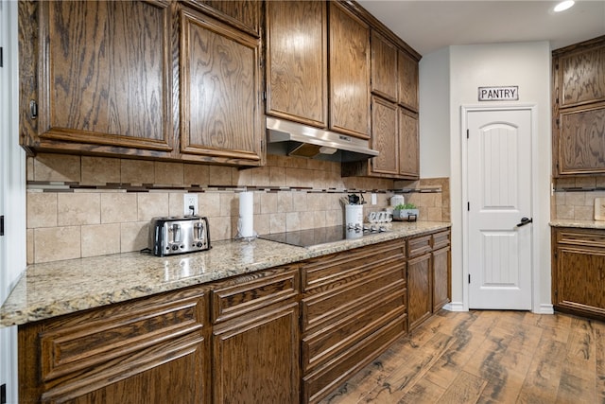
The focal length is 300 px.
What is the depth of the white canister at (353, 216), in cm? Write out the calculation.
Endpoints: (353, 204), (353, 226)
Real size ~ 19.0 cm
Size in pixels = 226 - 204 = 22 px
Depth = focal length * real size / size in pixels = 300 * 19.0 / 22 = 259.1 cm
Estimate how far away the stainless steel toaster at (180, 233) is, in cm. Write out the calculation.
Endpoints: (149, 237), (209, 232)
Real size ~ 29.8 cm
Size in pixels = sqrt((209 - 149)**2 + (237 - 232)**2) = 60 px
Depth = focal length * real size / size in pixels = 300 * 29.8 / 60 = 149.0 cm
